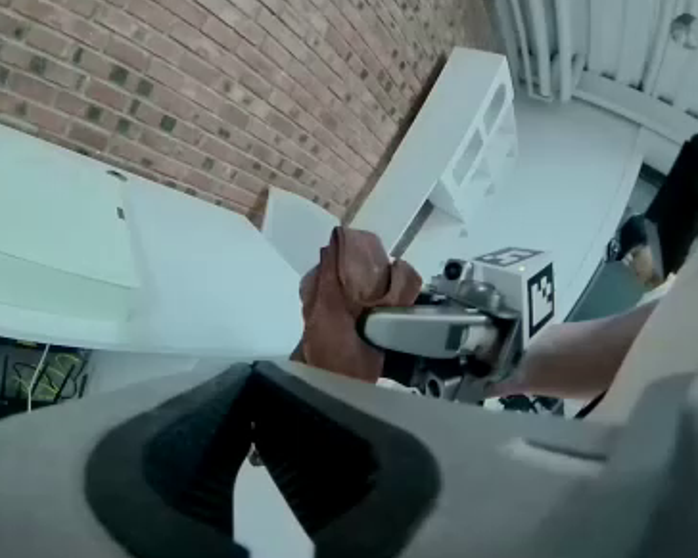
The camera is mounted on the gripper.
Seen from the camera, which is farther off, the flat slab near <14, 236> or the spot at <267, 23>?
the spot at <267, 23>
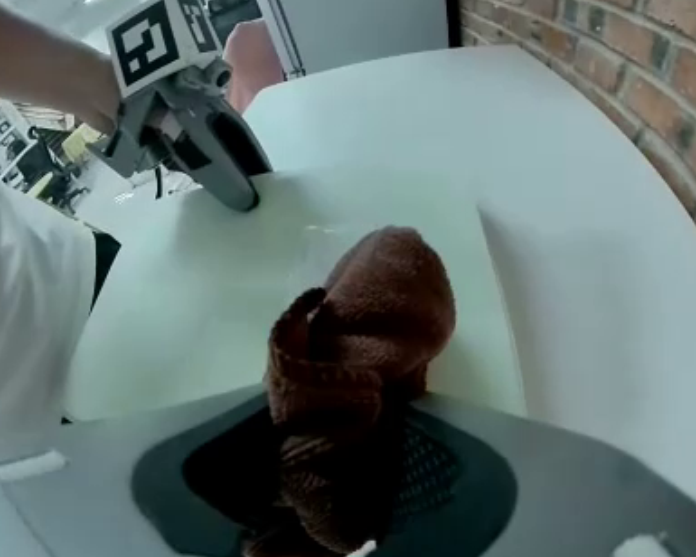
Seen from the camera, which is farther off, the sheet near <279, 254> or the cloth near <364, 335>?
the sheet
